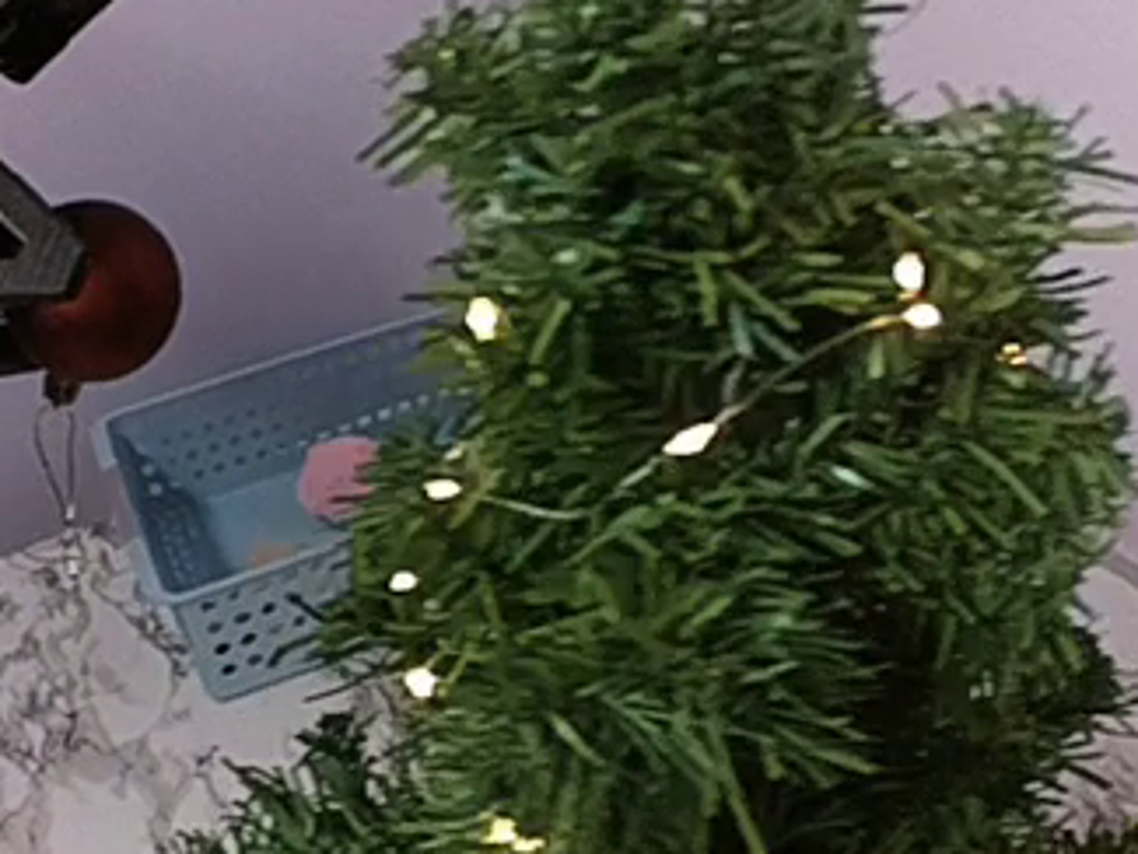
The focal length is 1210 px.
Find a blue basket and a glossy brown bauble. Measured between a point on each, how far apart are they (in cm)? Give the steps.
Blue basket: at (208, 456), depth: about 78.6 cm
Glossy brown bauble: at (92, 341), depth: about 30.1 cm
Gap across the image: about 8.5 cm
Depth gap = 78.6 - 30.1 = 48.5 cm
Total distance = sqrt(gap across the image^2 + depth gap^2) = sqrt(8.5^2 + 48.5^2) = 49.2 cm
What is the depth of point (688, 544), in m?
0.174
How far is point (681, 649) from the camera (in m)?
0.168
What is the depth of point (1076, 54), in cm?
58.6
